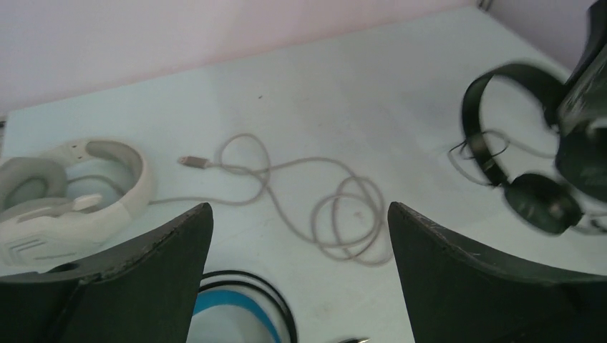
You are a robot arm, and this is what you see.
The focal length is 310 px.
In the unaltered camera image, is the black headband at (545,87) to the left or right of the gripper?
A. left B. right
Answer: B. right
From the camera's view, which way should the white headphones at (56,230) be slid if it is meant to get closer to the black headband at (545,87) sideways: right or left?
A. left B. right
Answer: B. right
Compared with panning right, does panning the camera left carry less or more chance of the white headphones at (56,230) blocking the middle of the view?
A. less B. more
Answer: B. more
